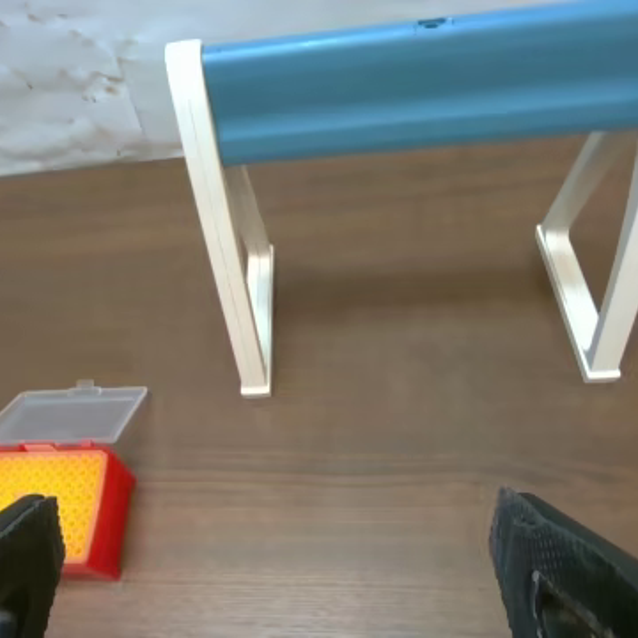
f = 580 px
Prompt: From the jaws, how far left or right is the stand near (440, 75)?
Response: Right: 8.7cm

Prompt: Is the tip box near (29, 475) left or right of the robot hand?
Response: Left

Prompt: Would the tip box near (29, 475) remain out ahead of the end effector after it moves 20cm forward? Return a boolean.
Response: True

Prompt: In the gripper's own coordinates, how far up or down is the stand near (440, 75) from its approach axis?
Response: Up: 4.2cm

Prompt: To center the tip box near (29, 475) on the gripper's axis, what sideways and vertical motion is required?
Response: Left: 18.9cm, down: 23.1cm

